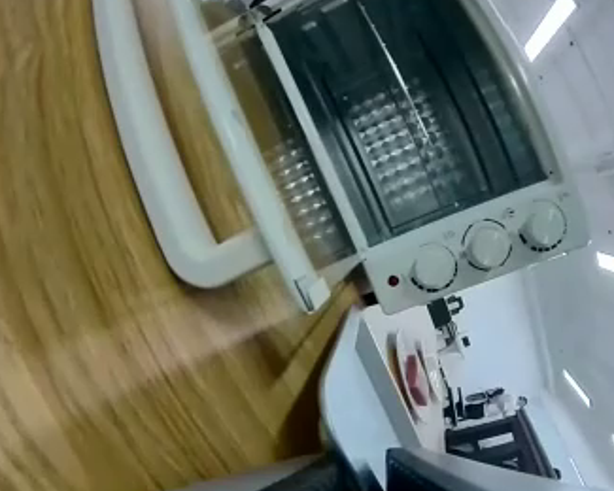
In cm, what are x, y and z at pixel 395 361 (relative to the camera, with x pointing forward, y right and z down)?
(35.7, 12.1, 15.9)

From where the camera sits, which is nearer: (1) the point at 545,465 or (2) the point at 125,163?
(2) the point at 125,163

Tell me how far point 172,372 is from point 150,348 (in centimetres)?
1.3

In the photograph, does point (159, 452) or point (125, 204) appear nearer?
point (159, 452)

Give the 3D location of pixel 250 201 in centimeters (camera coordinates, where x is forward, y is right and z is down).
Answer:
(10.7, -2.1, -1.6)

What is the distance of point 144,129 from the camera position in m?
0.126

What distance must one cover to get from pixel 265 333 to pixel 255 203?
85mm

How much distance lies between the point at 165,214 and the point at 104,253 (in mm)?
31

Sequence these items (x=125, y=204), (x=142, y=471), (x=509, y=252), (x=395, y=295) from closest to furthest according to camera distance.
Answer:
1. (x=142, y=471)
2. (x=125, y=204)
3. (x=509, y=252)
4. (x=395, y=295)

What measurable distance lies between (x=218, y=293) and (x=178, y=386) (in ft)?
0.173

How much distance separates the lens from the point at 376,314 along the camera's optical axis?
0.369 m

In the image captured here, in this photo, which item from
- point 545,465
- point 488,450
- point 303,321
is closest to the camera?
point 303,321

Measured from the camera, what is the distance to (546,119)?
0.756 ft

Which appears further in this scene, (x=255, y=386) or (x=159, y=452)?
(x=255, y=386)

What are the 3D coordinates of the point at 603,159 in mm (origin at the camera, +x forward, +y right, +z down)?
(2336, 3354, -1272)

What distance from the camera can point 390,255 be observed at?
1.016 ft

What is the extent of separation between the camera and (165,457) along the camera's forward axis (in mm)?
79

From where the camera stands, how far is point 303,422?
0.486 ft

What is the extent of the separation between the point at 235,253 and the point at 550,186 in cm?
30.9

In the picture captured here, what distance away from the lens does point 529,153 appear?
0.259 metres

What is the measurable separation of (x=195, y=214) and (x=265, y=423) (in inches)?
4.14

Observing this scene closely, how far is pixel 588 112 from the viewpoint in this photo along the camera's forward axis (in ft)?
7.666

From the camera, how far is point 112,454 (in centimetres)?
6.7
